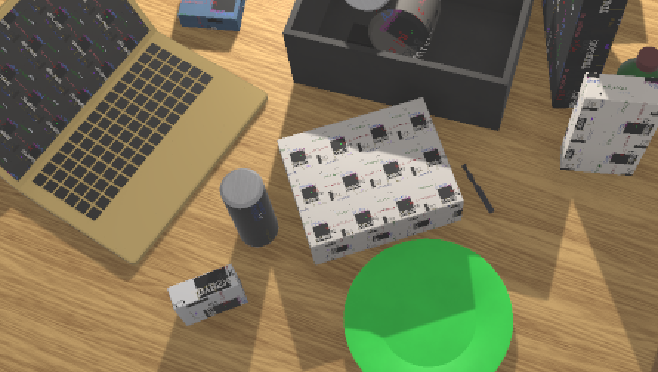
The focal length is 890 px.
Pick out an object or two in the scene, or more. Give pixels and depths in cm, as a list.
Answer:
- plate (428,319): 110.7 cm
- jar (407,16): 117.0 cm

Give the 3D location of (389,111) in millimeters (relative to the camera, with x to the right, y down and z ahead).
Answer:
(81, -98, 1173)

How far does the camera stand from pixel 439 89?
117.0 centimetres

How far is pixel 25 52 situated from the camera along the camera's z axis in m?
1.18

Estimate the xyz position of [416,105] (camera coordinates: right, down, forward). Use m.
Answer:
(0.116, -0.106, 1.174)

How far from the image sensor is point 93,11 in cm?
123.8

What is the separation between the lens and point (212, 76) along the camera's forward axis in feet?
4.20

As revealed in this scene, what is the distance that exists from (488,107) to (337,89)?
0.22 metres

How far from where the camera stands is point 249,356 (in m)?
1.11

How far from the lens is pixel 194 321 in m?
1.13

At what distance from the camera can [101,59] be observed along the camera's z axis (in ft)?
4.16

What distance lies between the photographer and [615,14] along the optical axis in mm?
1029
